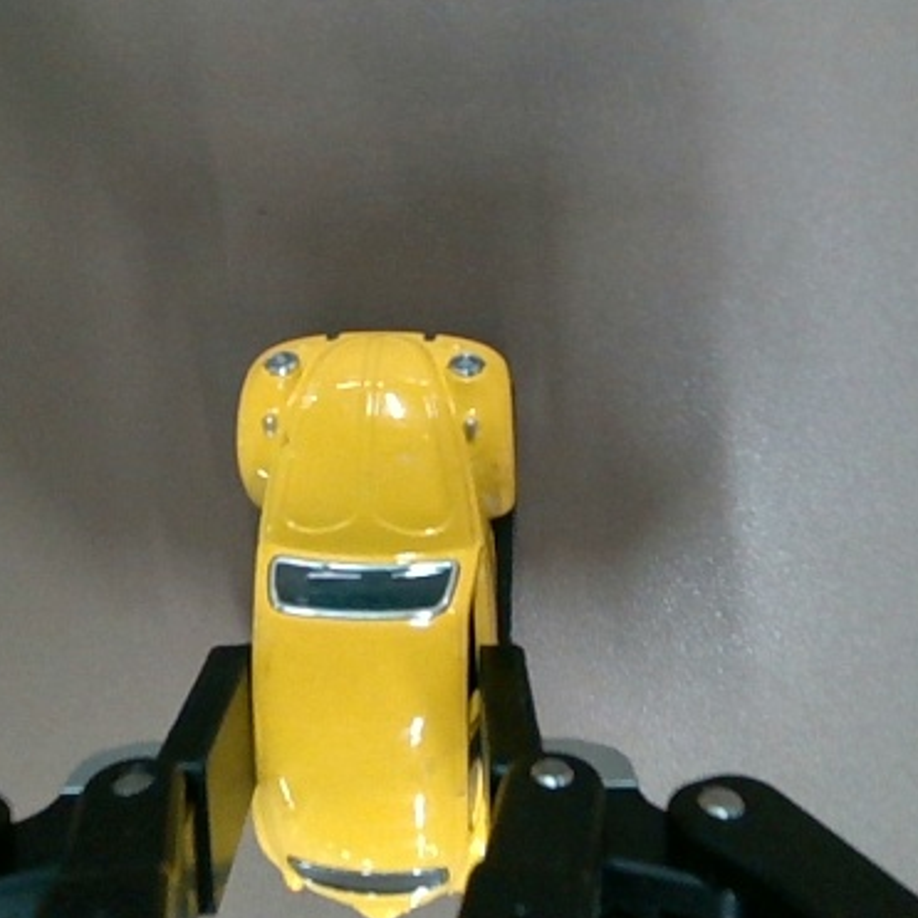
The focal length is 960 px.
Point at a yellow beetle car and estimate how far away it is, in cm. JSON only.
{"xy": [372, 431], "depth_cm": 14.7}
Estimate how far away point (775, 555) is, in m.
0.17
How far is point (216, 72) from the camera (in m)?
0.17
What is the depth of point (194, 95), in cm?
16.8
